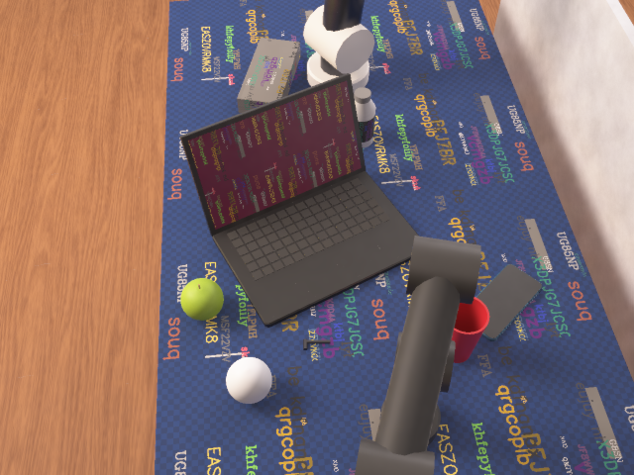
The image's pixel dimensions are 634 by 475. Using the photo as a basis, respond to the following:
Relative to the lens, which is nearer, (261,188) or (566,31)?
(261,188)

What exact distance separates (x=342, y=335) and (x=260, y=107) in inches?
15.46

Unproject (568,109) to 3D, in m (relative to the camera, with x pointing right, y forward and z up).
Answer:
(0.500, 1.462, 0.255)

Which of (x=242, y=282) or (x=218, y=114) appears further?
(x=218, y=114)

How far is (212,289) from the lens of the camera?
1137mm

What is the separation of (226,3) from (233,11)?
0.116ft

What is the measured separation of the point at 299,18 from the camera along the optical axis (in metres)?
1.655

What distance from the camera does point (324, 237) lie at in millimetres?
1254

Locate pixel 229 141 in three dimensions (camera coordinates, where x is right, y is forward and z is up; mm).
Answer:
(-143, 1195, 157)

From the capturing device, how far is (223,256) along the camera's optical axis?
4.069 feet

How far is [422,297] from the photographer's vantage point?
2.445ft

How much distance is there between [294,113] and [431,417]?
668 millimetres

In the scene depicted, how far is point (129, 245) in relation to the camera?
7.215 feet

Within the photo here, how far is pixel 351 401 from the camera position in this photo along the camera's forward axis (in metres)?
1.083

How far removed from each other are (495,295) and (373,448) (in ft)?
1.871

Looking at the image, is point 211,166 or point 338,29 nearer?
point 211,166

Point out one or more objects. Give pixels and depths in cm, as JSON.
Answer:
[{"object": "ball", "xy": [249, 380], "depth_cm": 103.5}, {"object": "laptop", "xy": [295, 200], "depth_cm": 130.7}]

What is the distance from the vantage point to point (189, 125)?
56.85 inches
